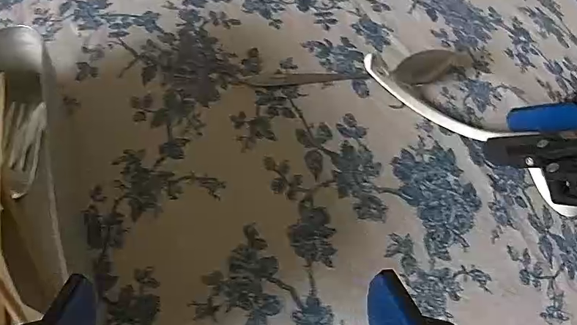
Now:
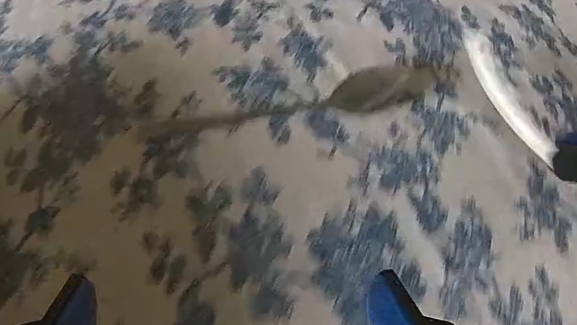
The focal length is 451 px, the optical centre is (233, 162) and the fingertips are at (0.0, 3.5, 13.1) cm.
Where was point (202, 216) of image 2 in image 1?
[309, 147]
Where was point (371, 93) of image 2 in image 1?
[426, 66]
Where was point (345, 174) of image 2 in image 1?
[413, 121]
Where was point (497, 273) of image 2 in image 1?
[533, 195]
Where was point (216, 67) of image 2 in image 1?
[304, 41]
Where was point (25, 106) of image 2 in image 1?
[142, 63]
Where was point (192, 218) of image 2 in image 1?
[302, 148]
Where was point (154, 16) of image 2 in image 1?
[247, 1]
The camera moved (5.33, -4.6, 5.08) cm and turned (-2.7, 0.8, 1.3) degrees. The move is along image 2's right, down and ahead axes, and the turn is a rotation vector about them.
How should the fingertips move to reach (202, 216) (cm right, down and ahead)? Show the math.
In image 1: (309, 147)
Lens distortion: small
Corrected for the turn = (309, 147) rotated by (2.7, -0.8, -1.3) degrees = (302, 124)
Shift in x = 302 - 202 = 100 px
Pixels from centre = 302 - 233 = 69 px
Depth = (focal length · move right - pixels from centre · move ahead) / shift = (451 · 5.33 - 69 · 5.08) / 100 = (2403.83 - 350.52) / 100 = 2053.31 / 100 = 20.5 cm
Right of the camera = (x - centre x) · depth / focal length = (202 - 233) · 20.5 / 451 = -1.4 cm
Down from the camera = (y - centre y) · depth / focal length = (216 - 162) · 20.5 / 451 = 2.5 cm
Offset = (right, down, depth) - fingertips = (-1.4, 2.5, 20.5) - (0.0, 3.5, 13.1) = (-1.4, -1.0, 7.4) cm
Would the fingertips close on that exact spot? no
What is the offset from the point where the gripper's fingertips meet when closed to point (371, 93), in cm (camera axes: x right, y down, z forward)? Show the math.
In image 1: (426, 66)
Lens distortion: too large to triangulate
Depth ≈ 24.1 cm
Right of the camera ≈ 7.7 cm
Down from the camera ≈ -3.8 cm
Offset = (right, down, depth) - fingertips = (7.7, -3.8, 24.1) - (0.0, 3.5, 13.1) = (7.7, -7.3, 11.0) cm
Would the fingertips close on that exact spot? no
